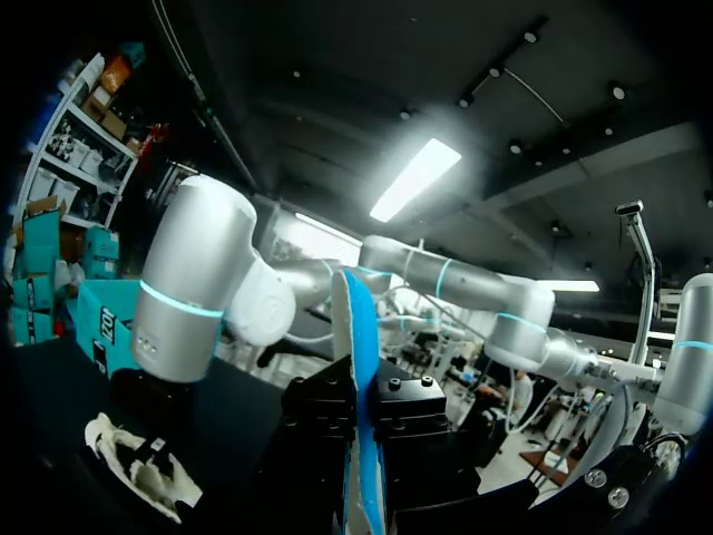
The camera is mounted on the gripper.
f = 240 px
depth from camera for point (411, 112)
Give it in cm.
Roughly 193.5 cm
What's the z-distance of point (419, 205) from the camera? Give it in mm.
Roughly 3583 mm
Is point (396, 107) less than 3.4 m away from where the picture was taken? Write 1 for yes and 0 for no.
1
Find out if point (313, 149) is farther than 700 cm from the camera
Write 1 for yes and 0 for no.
0
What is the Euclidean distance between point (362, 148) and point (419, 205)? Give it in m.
Roughly 1.306 m
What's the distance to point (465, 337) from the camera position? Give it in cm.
Roughly 179.4 cm
